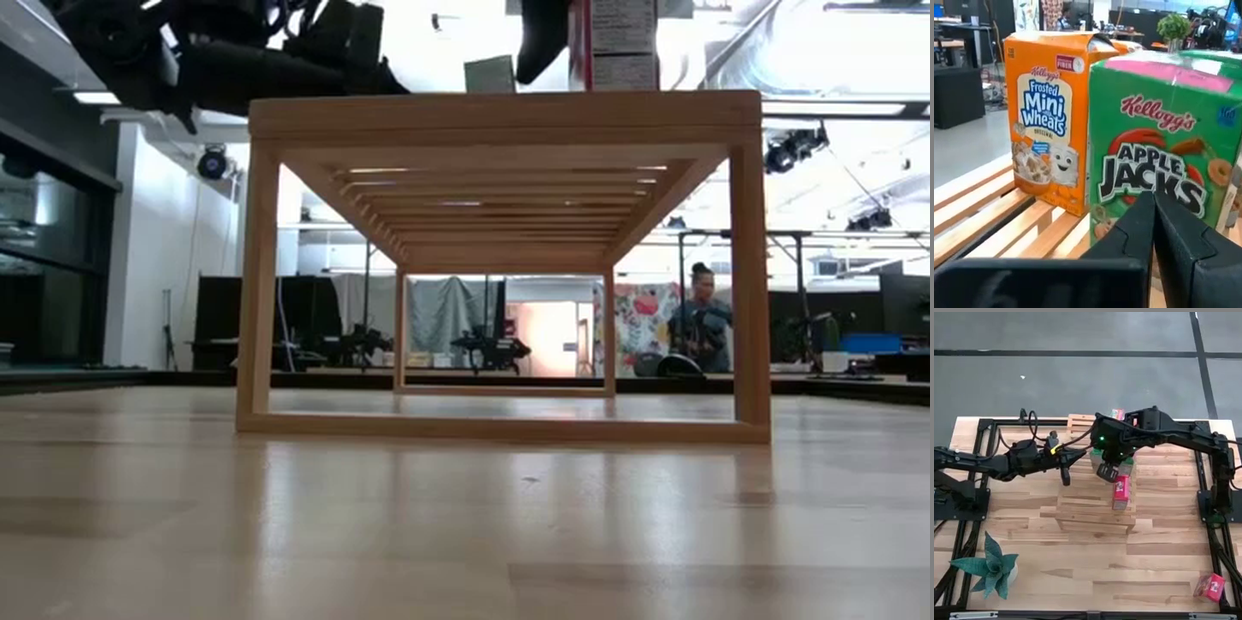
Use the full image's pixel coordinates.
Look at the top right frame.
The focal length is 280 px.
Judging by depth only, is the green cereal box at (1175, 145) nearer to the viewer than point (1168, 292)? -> No.
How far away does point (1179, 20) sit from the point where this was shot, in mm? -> The camera is 1774 mm from point (1179, 20).
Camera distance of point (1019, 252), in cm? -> Depth: 18 cm.
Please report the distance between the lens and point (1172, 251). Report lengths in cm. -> Maybe 7 cm.
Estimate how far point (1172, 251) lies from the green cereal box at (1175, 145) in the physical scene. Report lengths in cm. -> approx 5 cm
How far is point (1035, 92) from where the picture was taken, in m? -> The depth is 0.20 m.
